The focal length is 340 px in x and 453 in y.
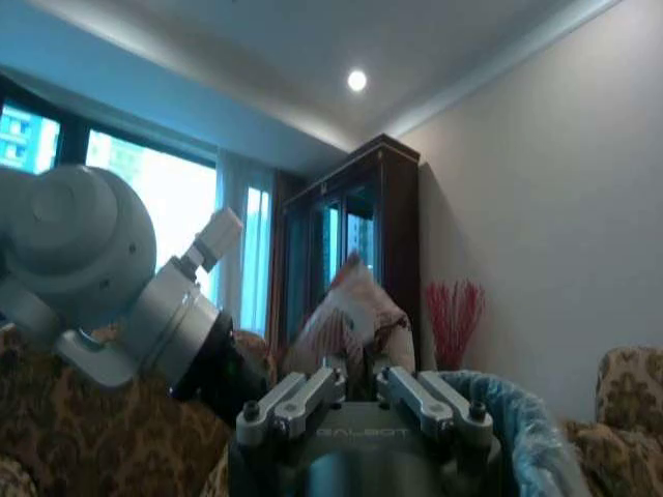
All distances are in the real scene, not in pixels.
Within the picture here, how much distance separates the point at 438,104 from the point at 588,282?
4.837 feet

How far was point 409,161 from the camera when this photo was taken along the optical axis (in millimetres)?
2703

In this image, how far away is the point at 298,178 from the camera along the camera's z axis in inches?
158.85

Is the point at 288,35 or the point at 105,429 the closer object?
the point at 105,429

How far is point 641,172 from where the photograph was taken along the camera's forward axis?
1.595m

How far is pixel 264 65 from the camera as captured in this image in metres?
2.681

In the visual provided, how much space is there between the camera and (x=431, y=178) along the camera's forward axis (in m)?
2.656

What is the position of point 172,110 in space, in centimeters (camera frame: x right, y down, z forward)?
(-134.5, -89.9, 279.6)

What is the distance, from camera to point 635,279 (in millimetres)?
1566

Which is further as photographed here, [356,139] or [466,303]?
[356,139]

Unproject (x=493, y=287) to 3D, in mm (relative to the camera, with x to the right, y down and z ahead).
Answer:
(1015, 159, 2131)

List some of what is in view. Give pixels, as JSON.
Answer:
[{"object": "packet", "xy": [349, 316]}]

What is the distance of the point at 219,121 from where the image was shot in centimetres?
290.9

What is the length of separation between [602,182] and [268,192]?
308.2 centimetres

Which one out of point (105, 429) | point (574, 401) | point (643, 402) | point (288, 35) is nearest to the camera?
point (105, 429)

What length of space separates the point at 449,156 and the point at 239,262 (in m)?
2.264

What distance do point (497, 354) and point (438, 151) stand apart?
1225mm

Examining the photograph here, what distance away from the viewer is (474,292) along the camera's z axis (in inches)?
86.61
